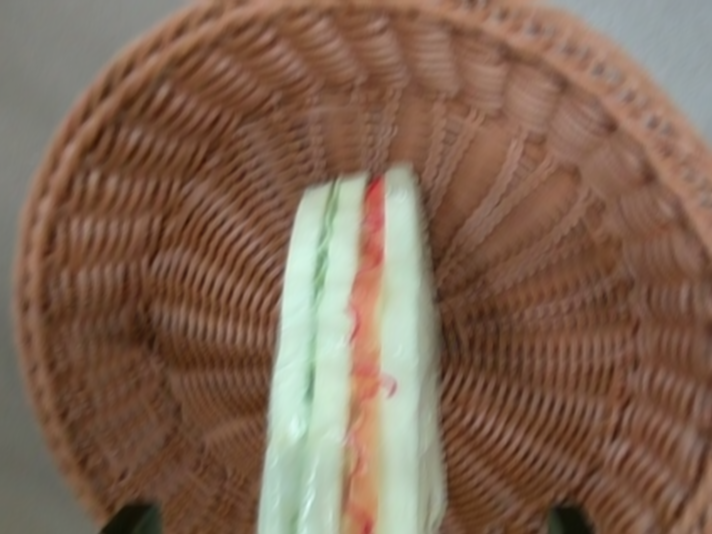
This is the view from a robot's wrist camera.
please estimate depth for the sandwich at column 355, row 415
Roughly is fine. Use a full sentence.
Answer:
The sandwich at column 355, row 415 has a depth from the camera of 20 cm.
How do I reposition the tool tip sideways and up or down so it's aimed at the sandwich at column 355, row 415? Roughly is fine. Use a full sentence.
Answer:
The lateral and vertical move bringing the gripper in line with the sandwich at column 355, row 415 is 0 cm left and 1 cm up.
